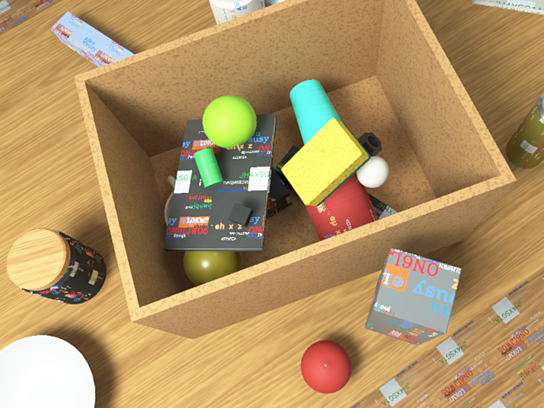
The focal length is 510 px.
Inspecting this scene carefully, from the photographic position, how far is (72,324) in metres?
0.728

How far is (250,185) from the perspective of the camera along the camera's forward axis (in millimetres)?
607

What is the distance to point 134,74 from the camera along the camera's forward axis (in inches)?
24.12

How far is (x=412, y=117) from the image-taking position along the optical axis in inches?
27.40

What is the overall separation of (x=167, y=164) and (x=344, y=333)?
368mm

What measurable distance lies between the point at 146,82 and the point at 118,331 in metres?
0.345

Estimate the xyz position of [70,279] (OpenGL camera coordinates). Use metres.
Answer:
(-0.258, -0.097, -0.654)

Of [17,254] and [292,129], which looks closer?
[17,254]

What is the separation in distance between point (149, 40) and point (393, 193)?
492 mm

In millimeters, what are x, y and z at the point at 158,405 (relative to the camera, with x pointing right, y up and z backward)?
(-151, -268, -676)

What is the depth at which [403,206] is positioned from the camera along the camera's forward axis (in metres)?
0.721

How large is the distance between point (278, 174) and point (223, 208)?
0.149m

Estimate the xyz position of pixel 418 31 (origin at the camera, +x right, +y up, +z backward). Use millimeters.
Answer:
(166, 196, -570)

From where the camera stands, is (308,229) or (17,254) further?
(308,229)

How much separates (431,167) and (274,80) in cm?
25.1

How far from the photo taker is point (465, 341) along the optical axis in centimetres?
126.1

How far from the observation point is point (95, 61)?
2.784ft

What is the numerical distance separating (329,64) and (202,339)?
0.427 m

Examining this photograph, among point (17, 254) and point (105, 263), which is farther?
point (105, 263)

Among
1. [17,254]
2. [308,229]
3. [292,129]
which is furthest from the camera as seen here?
[292,129]

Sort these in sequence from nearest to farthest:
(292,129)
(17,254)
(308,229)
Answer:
(17,254)
(308,229)
(292,129)

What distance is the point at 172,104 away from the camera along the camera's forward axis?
0.692m

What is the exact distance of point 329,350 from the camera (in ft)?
2.033
